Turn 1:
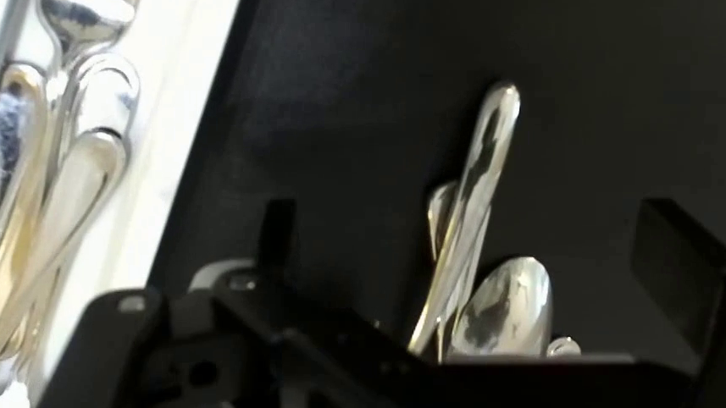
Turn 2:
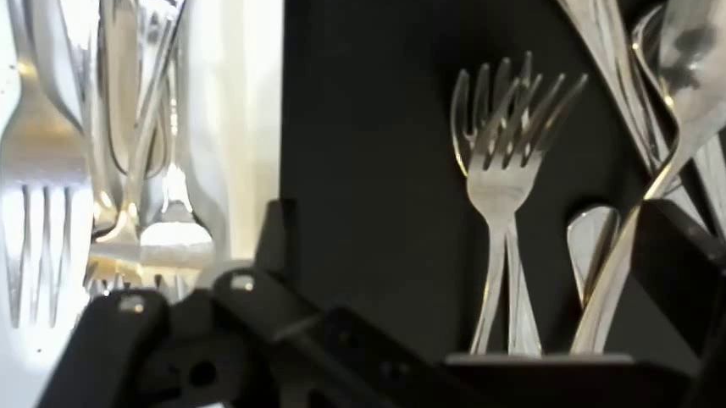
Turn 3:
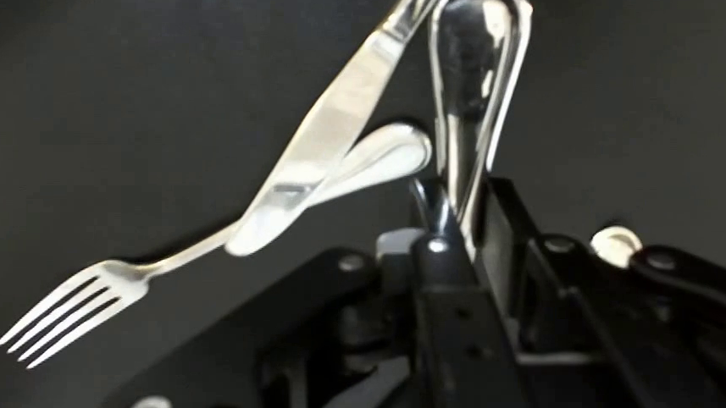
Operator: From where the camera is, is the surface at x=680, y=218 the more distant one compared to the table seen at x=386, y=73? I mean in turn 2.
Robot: no
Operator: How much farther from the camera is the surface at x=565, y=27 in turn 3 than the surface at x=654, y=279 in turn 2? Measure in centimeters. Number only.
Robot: 3.7
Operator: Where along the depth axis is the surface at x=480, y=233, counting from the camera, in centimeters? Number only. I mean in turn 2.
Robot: 23.4
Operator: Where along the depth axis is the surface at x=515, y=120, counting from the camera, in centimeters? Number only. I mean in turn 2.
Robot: 20.7
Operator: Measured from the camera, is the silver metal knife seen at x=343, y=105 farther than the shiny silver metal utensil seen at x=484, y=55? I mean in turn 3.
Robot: yes
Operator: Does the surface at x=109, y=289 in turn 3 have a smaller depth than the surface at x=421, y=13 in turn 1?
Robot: no
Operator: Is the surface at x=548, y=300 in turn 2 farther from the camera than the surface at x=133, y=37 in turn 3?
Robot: yes
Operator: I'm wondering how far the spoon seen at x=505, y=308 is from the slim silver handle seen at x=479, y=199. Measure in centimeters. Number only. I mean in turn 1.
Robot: 4.5
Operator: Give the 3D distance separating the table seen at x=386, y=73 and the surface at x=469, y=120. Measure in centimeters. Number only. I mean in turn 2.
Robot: 3.4
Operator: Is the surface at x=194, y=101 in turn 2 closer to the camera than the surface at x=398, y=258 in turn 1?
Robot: yes
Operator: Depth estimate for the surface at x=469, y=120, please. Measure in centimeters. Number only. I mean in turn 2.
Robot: 20.9
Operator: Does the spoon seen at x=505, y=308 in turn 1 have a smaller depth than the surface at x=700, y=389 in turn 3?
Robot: no
